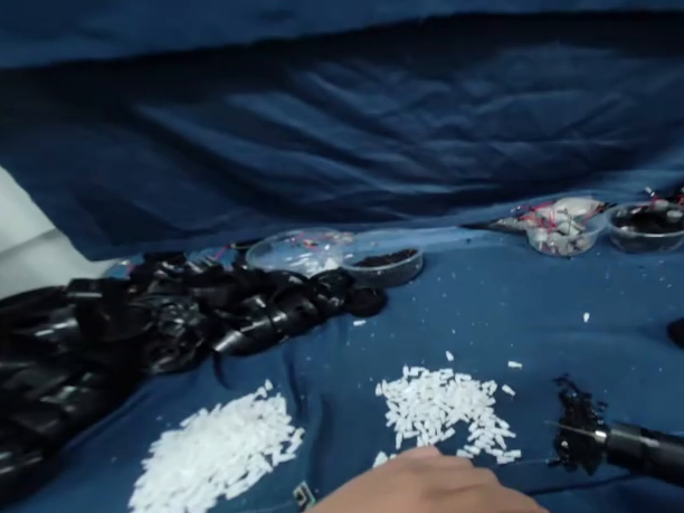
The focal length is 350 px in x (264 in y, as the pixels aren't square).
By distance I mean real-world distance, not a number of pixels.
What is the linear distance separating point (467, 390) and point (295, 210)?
1.418ft

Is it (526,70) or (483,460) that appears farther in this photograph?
(526,70)

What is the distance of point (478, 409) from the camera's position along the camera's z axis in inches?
12.46

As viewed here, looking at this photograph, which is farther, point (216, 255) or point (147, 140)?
point (216, 255)

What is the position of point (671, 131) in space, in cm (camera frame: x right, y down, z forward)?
(52.6, -27.9, 42.2)

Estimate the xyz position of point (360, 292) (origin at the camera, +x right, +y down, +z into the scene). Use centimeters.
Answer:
(2.7, 6.6, 52.1)

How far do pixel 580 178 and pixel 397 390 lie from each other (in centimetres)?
53.0

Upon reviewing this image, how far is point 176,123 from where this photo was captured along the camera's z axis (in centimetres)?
51.4

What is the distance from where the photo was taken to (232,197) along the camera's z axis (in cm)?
60.2

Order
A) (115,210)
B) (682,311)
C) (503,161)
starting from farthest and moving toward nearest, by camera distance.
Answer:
(115,210) → (503,161) → (682,311)

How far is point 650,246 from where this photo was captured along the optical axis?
0.42 meters

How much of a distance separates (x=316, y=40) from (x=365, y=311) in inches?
16.68

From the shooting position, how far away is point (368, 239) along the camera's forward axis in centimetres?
67.4

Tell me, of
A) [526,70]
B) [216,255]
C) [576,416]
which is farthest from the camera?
[216,255]

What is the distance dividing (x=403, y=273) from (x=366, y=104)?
0.32m

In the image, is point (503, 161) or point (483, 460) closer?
point (483, 460)

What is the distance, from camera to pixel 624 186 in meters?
0.51

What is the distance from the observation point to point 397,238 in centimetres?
67.1

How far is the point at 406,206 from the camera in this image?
1.978ft

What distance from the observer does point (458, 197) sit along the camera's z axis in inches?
23.10

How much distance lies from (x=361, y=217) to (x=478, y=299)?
0.28 m

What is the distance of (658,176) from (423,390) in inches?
24.55

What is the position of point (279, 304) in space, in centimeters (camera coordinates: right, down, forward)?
(-6.7, 7.6, 49.3)
